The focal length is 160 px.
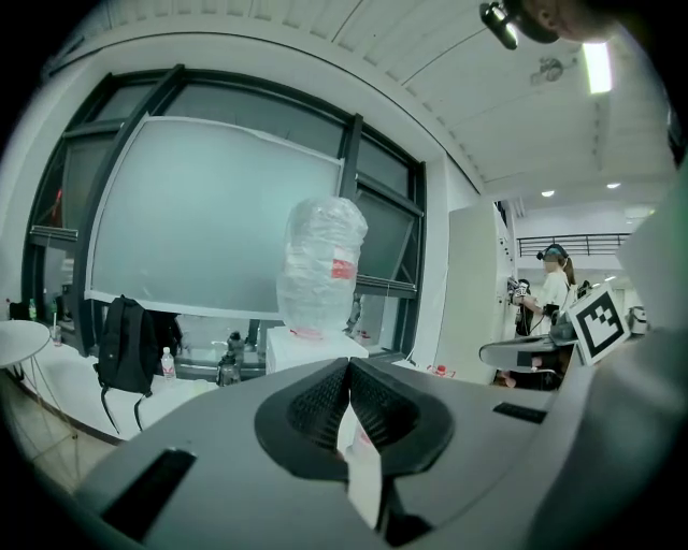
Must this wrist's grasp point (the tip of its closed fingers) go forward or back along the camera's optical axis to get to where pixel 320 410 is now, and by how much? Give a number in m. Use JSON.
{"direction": "back", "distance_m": 0.036}

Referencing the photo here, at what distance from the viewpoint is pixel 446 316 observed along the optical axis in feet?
4.06

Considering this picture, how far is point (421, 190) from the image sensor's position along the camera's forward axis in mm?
1587

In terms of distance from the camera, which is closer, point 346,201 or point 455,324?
point 346,201

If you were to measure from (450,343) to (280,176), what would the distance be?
1802mm

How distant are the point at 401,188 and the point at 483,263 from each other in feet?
3.76

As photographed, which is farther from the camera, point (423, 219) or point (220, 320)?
point (423, 219)

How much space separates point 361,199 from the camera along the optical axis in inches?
50.03

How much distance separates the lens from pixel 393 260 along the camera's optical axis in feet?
5.08

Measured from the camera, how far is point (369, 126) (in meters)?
1.24

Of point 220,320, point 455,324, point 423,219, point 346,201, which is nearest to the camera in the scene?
point 346,201

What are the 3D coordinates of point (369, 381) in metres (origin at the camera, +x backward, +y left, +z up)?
(-0.083, -0.013, -0.061)

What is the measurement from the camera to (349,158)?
3.602ft

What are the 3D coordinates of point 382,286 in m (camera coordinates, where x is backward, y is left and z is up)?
(-1.287, -0.289, -0.082)

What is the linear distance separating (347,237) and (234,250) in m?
0.74

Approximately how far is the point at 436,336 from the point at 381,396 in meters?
1.49

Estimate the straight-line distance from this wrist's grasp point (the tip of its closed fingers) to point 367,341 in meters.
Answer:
1.59

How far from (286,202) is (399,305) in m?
1.43

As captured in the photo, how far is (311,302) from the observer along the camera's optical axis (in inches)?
17.65

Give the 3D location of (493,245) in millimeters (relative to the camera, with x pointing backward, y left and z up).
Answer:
(-962, -1112, 232)

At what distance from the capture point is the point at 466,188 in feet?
5.39

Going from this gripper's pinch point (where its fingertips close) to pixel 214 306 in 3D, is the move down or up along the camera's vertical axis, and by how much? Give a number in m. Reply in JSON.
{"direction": "down", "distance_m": 0.124}

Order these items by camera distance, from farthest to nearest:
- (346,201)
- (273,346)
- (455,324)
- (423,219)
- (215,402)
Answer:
(423,219) → (455,324) → (346,201) → (273,346) → (215,402)

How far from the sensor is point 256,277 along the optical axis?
2.972 ft

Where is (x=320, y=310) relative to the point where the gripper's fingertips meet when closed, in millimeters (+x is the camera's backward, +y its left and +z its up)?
(-345, 81, -47)

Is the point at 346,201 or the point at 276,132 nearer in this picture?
the point at 346,201

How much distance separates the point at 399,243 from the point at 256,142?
4.846 feet
